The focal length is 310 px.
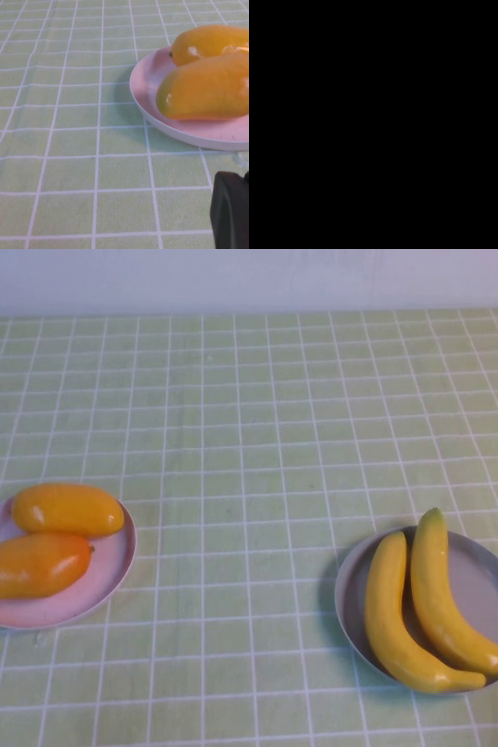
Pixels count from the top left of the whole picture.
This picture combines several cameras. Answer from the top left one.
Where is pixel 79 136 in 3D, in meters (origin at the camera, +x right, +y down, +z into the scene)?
(-0.045, 0.012, 0.309)

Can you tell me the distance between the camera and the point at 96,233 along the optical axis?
0.757 feet

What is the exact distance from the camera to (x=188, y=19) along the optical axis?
497 millimetres

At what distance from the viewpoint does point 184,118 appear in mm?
294

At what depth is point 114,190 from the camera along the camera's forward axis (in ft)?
0.846

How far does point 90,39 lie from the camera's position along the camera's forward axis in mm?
463

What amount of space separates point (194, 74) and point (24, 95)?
0.196 m

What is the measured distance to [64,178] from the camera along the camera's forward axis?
0.886 feet

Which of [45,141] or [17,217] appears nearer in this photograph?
[17,217]

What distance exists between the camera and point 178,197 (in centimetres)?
25.1

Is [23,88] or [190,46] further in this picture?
[23,88]

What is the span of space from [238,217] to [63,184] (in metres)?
0.204

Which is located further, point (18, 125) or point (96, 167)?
point (18, 125)

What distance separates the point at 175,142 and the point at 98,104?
99mm

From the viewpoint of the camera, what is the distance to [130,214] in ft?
0.791

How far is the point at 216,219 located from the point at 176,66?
10.87 inches

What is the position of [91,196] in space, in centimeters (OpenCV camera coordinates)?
(-2.7, 5.9, 25.5)
